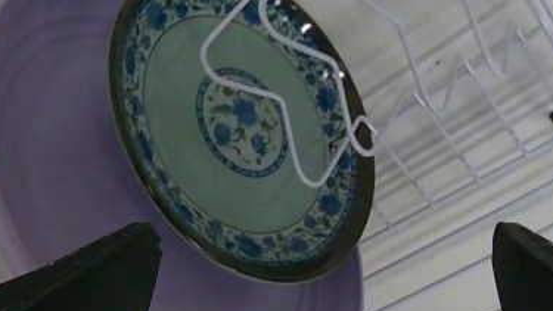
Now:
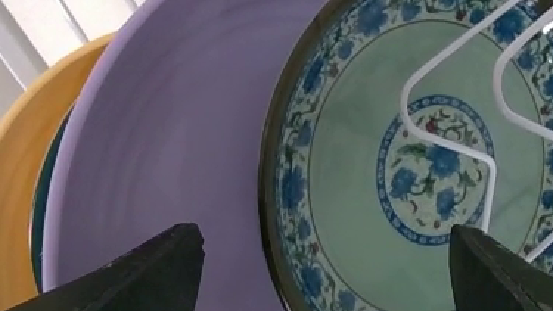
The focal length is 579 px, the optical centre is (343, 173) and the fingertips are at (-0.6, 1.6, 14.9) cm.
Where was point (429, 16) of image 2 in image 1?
[196, 13]
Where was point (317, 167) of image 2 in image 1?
[156, 130]
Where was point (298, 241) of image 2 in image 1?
[163, 185]
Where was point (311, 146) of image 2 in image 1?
[146, 114]
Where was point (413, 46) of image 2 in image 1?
[192, 34]
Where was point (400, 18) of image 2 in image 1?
[176, 16]
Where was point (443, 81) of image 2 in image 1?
[223, 57]
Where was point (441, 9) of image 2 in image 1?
[202, 6]
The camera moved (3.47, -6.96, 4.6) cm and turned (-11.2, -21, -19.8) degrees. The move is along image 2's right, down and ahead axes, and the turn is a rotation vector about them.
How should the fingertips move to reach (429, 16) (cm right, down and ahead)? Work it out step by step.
In image 1: (196, 13)
Lens distortion: small
Corrected for the turn = (196, 13) rotated by (11.2, 21, 19.8) degrees = (493, -122)
Shift in y = -122 − 16 = -138 px
Pixels from centre = -122 − 173 = -295 px
Depth = (focal length × move down − pixels from centre × move ahead) ÷ shift = (579 × (-6.96) − (-295) × 4.6) ÷ (-138) = (-4029.84 − (-1357)) ÷ (-138) = -2672.84 ÷ (-138) = 19.4 cm
Right of the camera = (x − centre x) × depth ÷ focal length = (429 − 343) × 19.4 ÷ 579 = 2.9 cm
Down from the camera = (y − centre y) × depth ÷ focal length = (16 − 173) × 19.4 ÷ 579 = -5.3 cm
From the fingertips = (right, down, depth) − fingertips = (2.9, -5.3, 19.4) − (-0.6, 1.6, 14.9) = (3.5, -6.9, 4.5) cm
Between the fingers? no
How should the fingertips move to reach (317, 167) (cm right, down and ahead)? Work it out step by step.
In image 1: (156, 130)
Lens distortion: small
Corrected for the turn = (156, 130) rotated by (11.2, 21, 19.8) degrees = (413, -7)
Shift in y = -7 − 167 = -174 px
Pixels from centre = -7 − 173 = -180 px
Depth = (focal length × move down − pixels from centre × move ahead) ÷ shift = (579 × (-6.96) − (-180) × 4.6) ÷ (-174) = (-4029.84 − (-828)) ÷ (-174) = -3201.84 ÷ (-174) = 18.4 cm
Right of the camera = (x − centre x) × depth ÷ focal length = (317 − 343) × 18.4 ÷ 579 = -0.8 cm
Down from the camera = (y − centre y) × depth ÷ focal length = (167 − 173) × 18.4 ÷ 579 = -0.2 cm
From the fingertips = (right, down, depth) − fingertips = (-0.8, -0.2, 18.4) − (-0.6, 1.6, 14.9) = (-0.2, -1.8, 3.5) cm
Between the fingers? no
